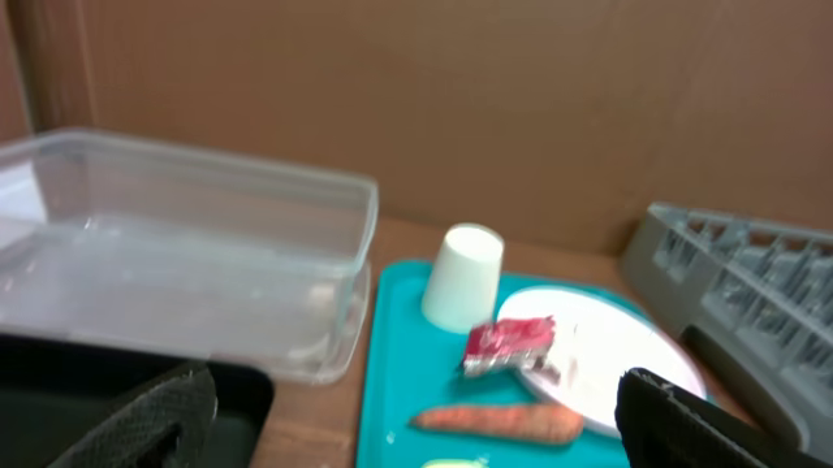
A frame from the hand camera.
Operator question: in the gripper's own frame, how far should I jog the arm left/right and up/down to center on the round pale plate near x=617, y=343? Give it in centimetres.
20.1 to the right, then 21.2 down
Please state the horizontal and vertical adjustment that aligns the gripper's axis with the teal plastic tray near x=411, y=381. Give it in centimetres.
0.5 to the left, then 18.3 down
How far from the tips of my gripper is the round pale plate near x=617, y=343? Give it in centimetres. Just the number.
39.2
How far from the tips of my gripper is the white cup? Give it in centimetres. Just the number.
30.4
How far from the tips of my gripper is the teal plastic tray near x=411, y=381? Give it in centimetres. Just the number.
25.9
